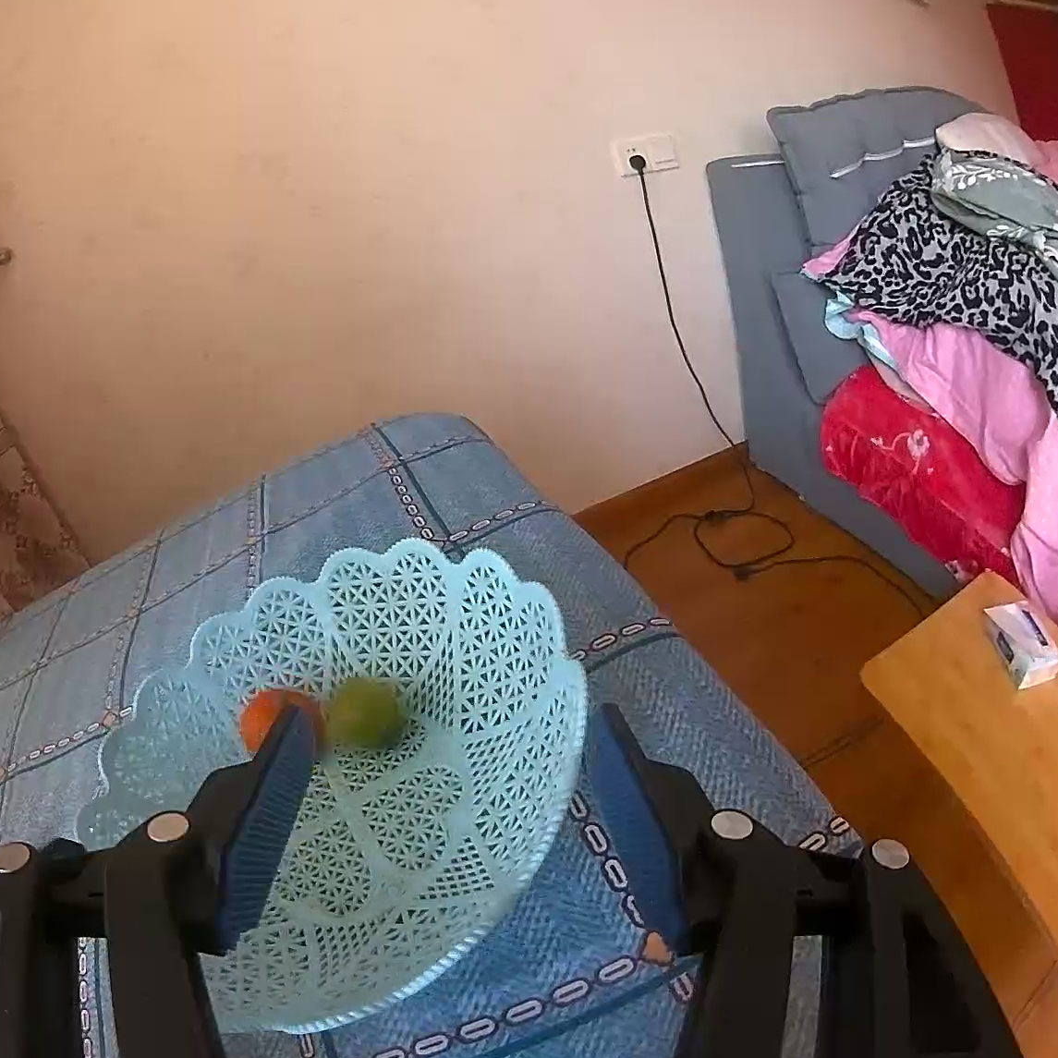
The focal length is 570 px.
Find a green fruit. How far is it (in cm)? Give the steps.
Pixel: (366, 716)
Edge pixels: (326, 711), (403, 714)
Apparent span = √((403 - 326)² + (714 - 711)²) = 77 px
True span ≈ 3.4 cm
Depth = focal length × true span / apparent span = 570 × 3.4 / 77 = 25.2 cm
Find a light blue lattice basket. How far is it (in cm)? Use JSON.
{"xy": [412, 845], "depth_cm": 19.5}
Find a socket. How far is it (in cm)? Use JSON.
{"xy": [659, 149], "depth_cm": 96.9}
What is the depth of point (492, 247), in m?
1.043
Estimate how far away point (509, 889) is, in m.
0.124
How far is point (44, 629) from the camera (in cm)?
47.5
